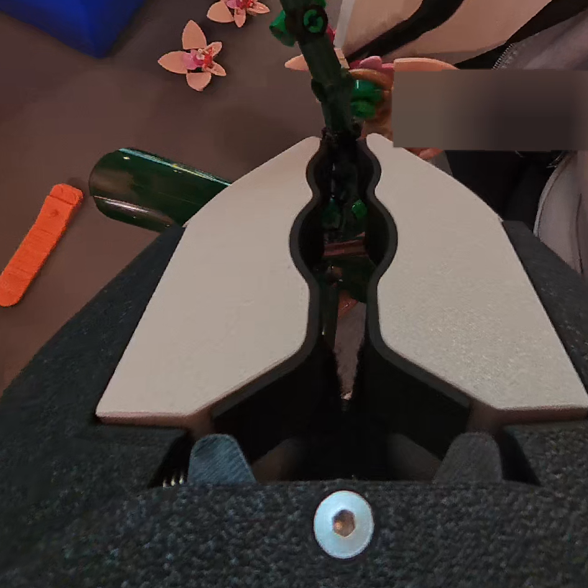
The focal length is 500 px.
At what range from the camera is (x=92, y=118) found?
0.317 meters

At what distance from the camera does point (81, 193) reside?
305mm

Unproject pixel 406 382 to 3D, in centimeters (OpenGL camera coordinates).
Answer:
(1.6, -1.1, -7.2)

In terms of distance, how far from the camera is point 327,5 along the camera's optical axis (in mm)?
344

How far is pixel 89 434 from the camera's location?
0.071m

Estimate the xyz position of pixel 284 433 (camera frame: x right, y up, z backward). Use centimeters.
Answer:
(-0.1, -1.9, -8.1)

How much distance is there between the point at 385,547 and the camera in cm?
5.5

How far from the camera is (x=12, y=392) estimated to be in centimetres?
7.6

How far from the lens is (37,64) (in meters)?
0.313

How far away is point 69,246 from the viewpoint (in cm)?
31.2
